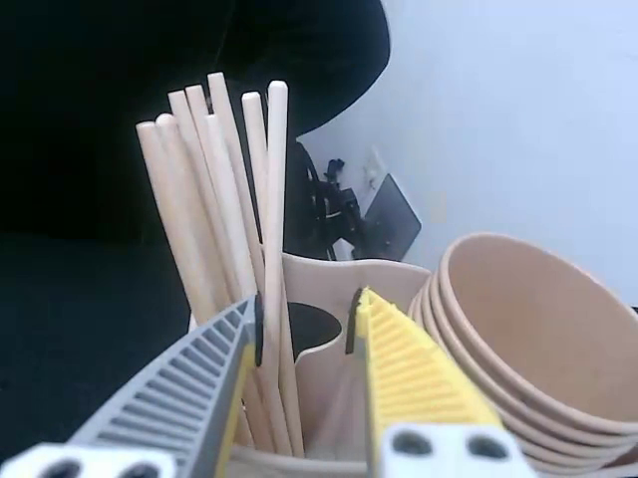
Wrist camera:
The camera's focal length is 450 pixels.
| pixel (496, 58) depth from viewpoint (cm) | 78 |
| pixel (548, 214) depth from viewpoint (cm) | 64 |
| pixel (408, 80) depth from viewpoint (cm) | 102 |
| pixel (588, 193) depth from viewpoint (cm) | 59 |
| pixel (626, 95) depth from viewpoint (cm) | 56 |
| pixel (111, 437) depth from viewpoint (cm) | 8 |
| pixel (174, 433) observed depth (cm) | 8 |
